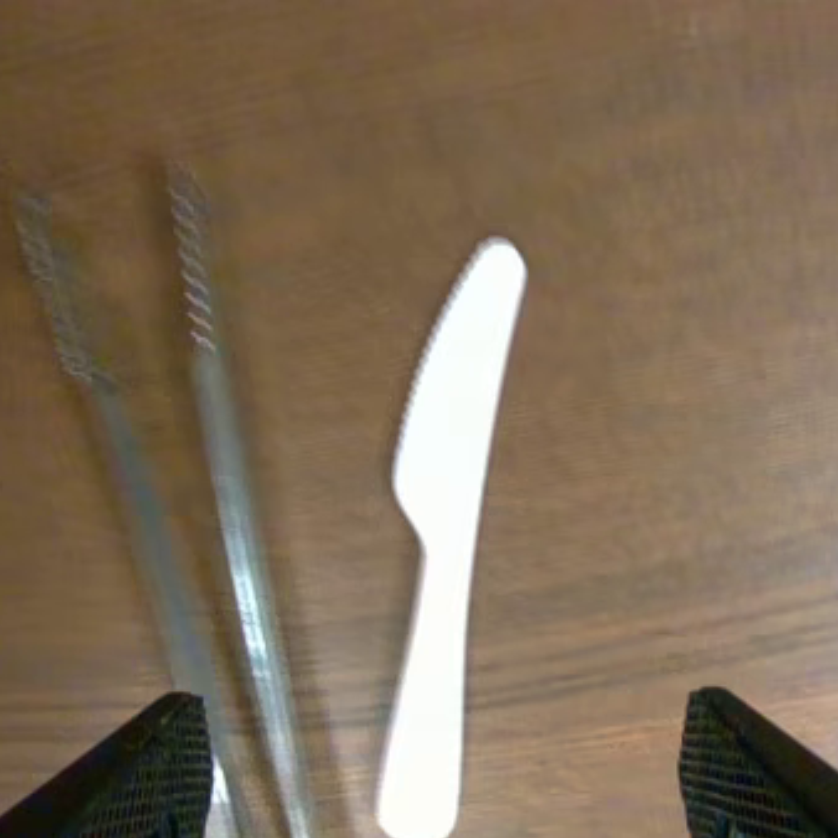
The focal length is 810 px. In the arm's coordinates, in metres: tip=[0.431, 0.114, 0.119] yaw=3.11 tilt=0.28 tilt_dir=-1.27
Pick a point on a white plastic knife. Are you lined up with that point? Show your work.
White plastic knife: pixel (445, 435)
Spot straight below the gripper: (491, 481)
Offset right in the picture ≈ -0.012 m
Offset up in the picture ≈ 0.013 m
Picture right, in the arm's axes = (cos(yaw), sin(yaw)) = (cos(3.11), sin(3.11)) = (-1.000, 0.032)
Picture up, in the arm's axes = (-sin(yaw), cos(yaw)) = (-0.032, -1.000)
Move = offset right · picture right + offset up · picture up = -0.012 · (-1.000, 0.032) + 0.013 · (-0.032, -1.000) = (0.012, -0.013) m
Target = tip + move = (0.431, 0.114) + (0.012, -0.013) = (0.443, 0.101) m
Distance to move = √(0.012² + (-0.013)²) = 0.018 m
Lined up (within 0.02 m)? 0.018 < 0.02, so yes
